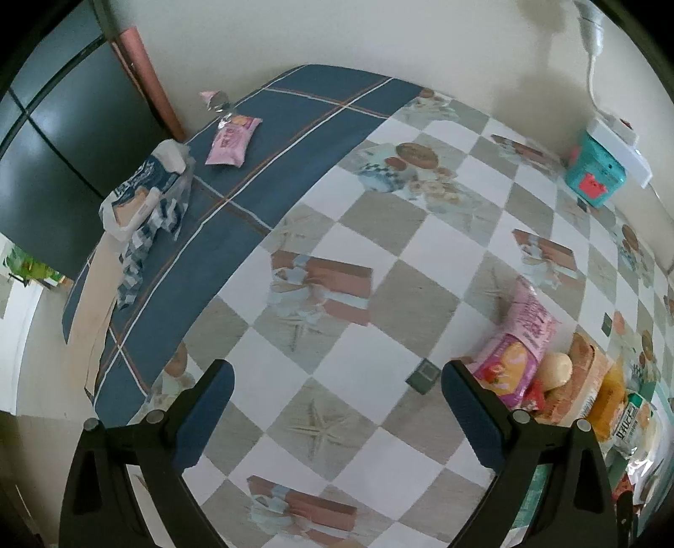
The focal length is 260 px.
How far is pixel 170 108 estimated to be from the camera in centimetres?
84.7

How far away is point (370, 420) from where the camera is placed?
178mm

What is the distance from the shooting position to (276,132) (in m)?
0.303

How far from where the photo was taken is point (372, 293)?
0.212m

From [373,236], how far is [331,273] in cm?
5.2

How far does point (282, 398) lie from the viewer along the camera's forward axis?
0.189 meters

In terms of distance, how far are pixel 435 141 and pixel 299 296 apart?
0.833 ft

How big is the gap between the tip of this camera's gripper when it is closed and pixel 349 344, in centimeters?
7.1

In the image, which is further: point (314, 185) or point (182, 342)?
point (314, 185)

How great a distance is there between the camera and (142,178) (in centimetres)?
25.9

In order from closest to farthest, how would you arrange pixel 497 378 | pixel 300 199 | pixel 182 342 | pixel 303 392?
pixel 497 378 < pixel 303 392 < pixel 182 342 < pixel 300 199

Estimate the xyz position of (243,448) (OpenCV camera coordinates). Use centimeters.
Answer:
(-7.7, 13.1, 17.6)

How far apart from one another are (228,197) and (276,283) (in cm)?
13.0

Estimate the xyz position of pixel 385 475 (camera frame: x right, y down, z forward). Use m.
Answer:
(0.038, 0.143, 0.160)

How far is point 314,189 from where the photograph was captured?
0.257 m

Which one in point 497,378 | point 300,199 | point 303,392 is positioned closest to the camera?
point 497,378

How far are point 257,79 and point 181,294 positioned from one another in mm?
638

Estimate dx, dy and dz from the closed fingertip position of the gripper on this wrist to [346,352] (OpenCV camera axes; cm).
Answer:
(0.9, 1.4, 6.7)

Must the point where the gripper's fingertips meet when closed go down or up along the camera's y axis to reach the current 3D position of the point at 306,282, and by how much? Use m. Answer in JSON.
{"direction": "up", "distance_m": 0.041}

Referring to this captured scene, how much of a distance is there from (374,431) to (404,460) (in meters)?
0.036

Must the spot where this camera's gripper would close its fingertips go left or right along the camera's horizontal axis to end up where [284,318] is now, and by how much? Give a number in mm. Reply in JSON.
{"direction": "left", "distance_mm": 43}

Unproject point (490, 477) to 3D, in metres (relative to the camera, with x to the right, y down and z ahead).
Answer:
(0.130, 0.158, 0.146)

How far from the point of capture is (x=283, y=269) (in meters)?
0.227

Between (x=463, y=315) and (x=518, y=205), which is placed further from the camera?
(x=518, y=205)

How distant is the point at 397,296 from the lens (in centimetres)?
21.0

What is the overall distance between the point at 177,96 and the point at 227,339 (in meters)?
1.225
